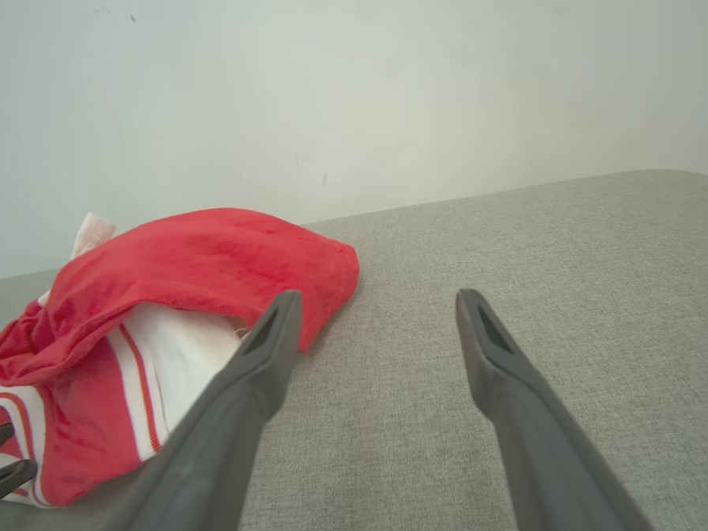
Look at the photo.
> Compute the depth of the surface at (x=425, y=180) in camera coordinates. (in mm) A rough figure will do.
548 mm.
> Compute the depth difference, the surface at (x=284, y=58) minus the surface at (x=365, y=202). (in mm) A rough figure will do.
-92 mm.
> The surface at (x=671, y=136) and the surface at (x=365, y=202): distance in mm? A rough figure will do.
438 mm.
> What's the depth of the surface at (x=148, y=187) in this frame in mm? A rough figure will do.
575 mm.
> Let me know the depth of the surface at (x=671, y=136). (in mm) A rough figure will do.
490 mm.
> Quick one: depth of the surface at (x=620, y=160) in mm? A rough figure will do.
513 mm.
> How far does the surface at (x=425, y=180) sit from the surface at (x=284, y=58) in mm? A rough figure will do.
238 mm.
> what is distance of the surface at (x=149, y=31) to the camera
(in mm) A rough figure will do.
472 mm.
